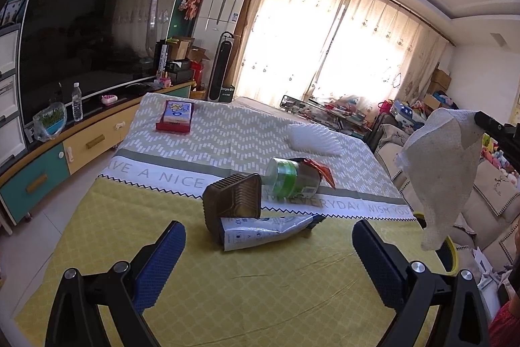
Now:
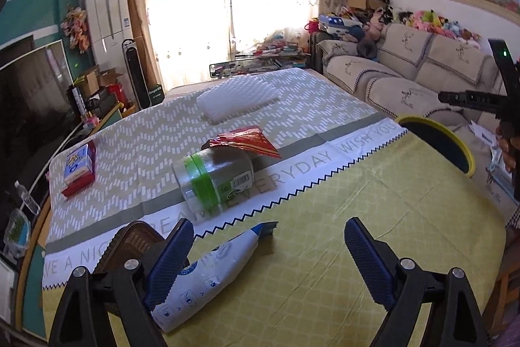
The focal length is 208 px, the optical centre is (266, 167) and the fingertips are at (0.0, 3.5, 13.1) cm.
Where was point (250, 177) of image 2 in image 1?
[313, 192]
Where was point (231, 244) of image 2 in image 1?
[294, 217]
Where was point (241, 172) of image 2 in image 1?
[312, 186]
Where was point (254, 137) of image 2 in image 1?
[327, 171]
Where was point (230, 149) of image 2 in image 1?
[311, 170]
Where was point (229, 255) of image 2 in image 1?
[292, 222]
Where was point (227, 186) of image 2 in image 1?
[299, 189]
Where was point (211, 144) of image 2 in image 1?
[307, 161]
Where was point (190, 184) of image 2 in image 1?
[284, 175]
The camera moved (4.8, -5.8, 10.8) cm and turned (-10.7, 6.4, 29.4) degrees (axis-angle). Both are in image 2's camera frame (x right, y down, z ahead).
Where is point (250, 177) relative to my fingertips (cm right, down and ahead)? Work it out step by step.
In image 1: (313, 192)
Lens distortion: small
Corrected for the turn = (313, 192) rotated by (10.7, -6.4, -29.4) degrees = (287, 134)
Shift in y = 134 - 177 = -43 px
Pixels from centre = 134 - 167 = -33 px
Depth = (focal length * move down - pixels from centre * move ahead) / shift = (208 * (-5.8) - (-33) * 10.8) / (-43) = (-1206.4 - (-356.4)) / (-43) = -850 / (-43) = 19.8 cm
Right of the camera = (x - centre x) * depth / focal length = (250 - 266) * 19.8 / 208 = -1.5 cm
Down from the camera = (y - centre y) * depth / focal length = (177 - 167) * 19.8 / 208 = 1.0 cm
Offset = (right, down, depth) - fingertips = (-1.5, 1.0, 19.8) - (0.0, 3.5, 13.1) = (-1.5, -2.5, 6.7) cm
Between the fingers? no
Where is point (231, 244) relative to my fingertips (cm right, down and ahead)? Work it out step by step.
In image 1: (294, 217)
Lens distortion: small
Corrected for the turn = (294, 217) rotated by (10.7, -6.4, -29.4) degrees = (282, 165)
Shift in y = 165 - 244 = -79 px
Pixels from centre = 165 - 167 = -2 px
Depth = (focal length * move down - pixels from centre * move ahead) / shift = (208 * (-5.8) - (-2) * 10.8) / (-79) = (-1206.4 - (-21.6)) / (-79) = -1184.8 / (-79) = 15.0 cm
Right of the camera ≈ -2.8 cm
Down from the camera ≈ 5.9 cm
Offset = (right, down, depth) - fingertips = (-2.8, 5.9, 15.0) - (0.0, 3.5, 13.1) = (-2.8, 2.4, 1.9) cm
Between the fingers? no
